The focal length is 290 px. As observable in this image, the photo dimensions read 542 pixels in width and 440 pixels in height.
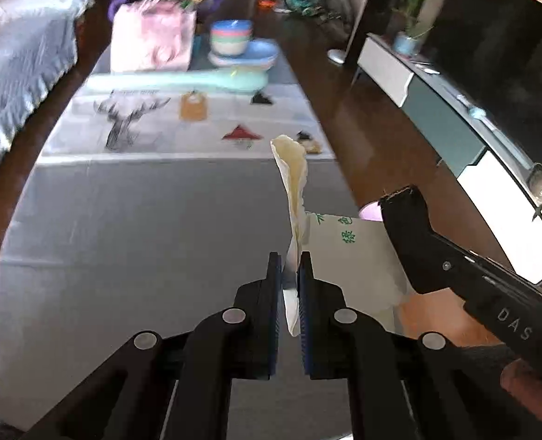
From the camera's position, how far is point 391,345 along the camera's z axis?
66 millimetres

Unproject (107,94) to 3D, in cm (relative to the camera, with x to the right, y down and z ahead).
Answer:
(-39.0, -28.0, 54.5)

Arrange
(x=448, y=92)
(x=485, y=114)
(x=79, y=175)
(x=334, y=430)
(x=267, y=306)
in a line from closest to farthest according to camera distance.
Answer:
(x=267, y=306), (x=334, y=430), (x=79, y=175), (x=485, y=114), (x=448, y=92)

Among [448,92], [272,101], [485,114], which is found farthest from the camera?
[448,92]

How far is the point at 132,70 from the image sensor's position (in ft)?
1.917

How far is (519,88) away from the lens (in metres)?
0.777

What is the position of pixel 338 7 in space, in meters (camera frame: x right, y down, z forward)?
(0.612, -1.996, 2.095)

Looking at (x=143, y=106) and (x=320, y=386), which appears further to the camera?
(x=143, y=106)

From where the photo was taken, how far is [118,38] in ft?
1.638

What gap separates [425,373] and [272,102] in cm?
66.4

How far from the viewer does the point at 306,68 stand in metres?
1.862

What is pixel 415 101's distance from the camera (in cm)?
124.4

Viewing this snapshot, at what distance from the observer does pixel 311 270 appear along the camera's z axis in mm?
105

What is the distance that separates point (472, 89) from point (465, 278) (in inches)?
56.33

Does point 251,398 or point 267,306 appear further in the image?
point 251,398

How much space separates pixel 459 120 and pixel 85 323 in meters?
1.374

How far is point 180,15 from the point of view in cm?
50.4

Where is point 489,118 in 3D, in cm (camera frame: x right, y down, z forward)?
(98.6, -43.4, 95.3)

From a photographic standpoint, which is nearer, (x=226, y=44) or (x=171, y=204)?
(x=171, y=204)

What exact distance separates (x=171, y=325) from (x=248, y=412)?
133 millimetres

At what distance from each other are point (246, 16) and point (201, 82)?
277.5 cm

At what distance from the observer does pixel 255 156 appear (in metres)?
0.507

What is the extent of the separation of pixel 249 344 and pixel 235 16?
332.4cm
